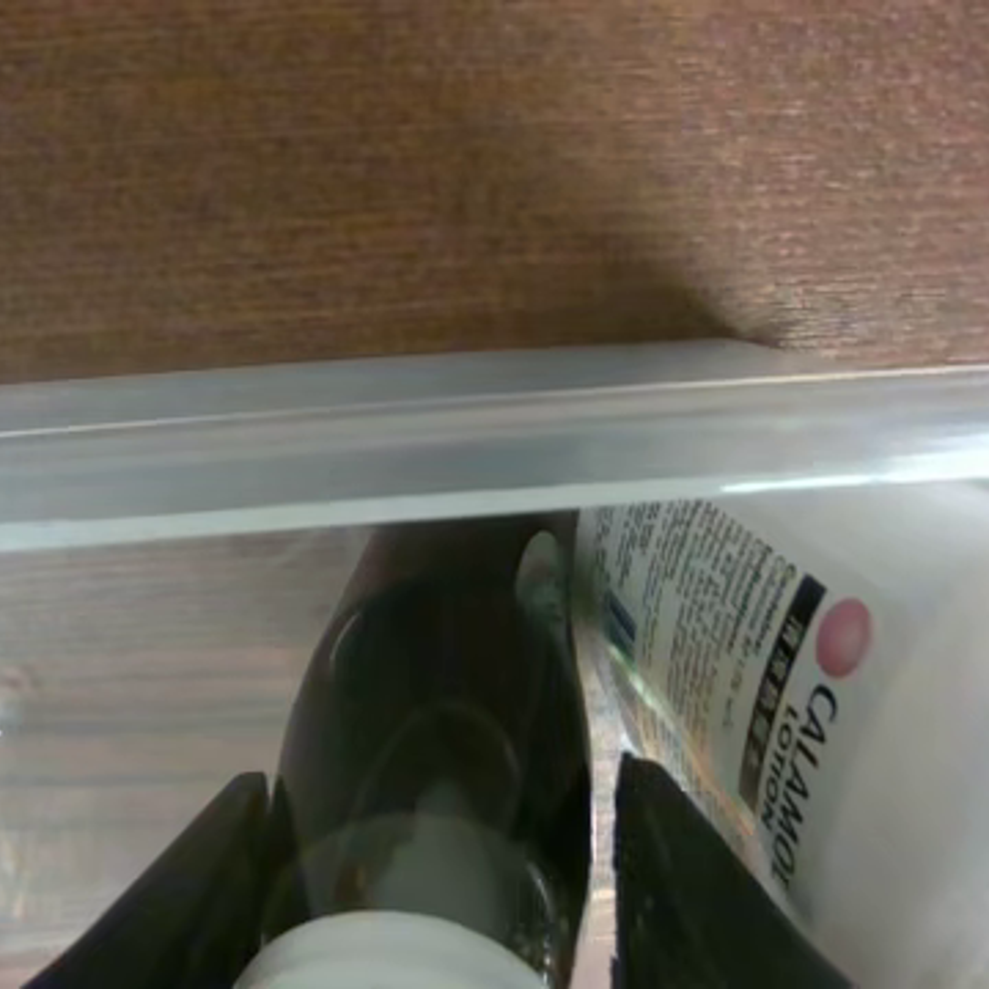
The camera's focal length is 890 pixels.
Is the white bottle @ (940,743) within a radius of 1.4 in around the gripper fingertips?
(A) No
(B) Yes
A
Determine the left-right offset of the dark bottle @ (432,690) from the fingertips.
0.1 in right
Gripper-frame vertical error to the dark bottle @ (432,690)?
0.5 in up
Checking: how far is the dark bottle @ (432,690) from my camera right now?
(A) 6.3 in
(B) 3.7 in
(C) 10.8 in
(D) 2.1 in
B
